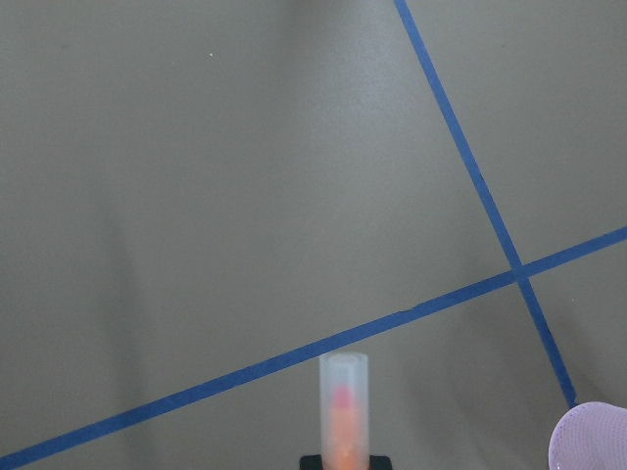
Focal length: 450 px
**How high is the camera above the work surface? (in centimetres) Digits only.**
34.3

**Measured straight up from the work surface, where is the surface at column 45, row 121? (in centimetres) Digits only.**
0.0

